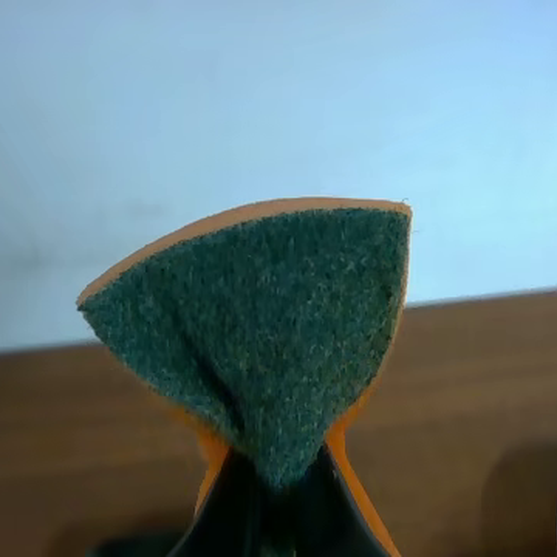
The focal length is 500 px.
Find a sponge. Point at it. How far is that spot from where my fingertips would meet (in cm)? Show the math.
Where the fingertips would meet: at (280, 457), depth ≈ 9.5 cm
Sponge: at (243, 311), depth ≈ 8.3 cm
Ahead = object depth - fingertip depth = 8.3 - 9.5 = -1.2 cm
Right of the fingertips ≈ -0.6 cm
Down from the fingertips ≈ -2.8 cm
Total distance = √(ahead² + right² + down²) = √((-1.2)² + (-0.6)² + (-2.8)²) = 3.1 cm
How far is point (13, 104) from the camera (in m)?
0.381
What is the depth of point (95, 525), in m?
0.423
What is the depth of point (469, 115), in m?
0.442
